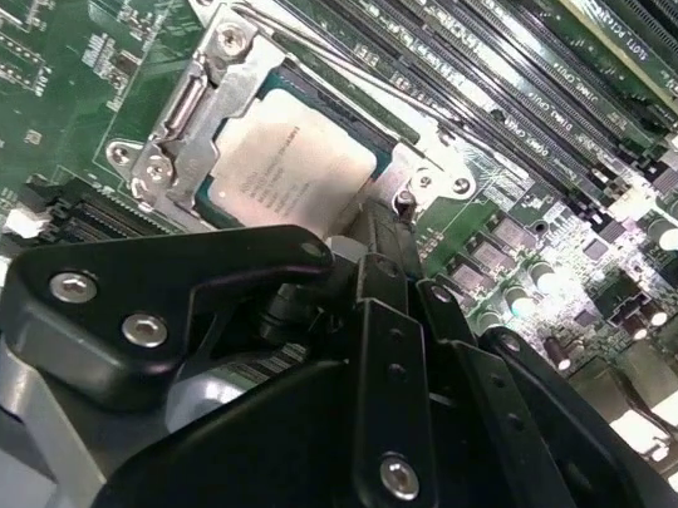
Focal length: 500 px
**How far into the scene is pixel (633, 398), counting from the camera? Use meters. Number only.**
0.17

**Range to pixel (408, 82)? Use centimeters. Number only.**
15

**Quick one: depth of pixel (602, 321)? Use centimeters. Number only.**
19

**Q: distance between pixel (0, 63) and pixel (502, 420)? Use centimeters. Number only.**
17

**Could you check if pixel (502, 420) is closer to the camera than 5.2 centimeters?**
No

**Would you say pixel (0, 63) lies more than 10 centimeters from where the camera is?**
Yes

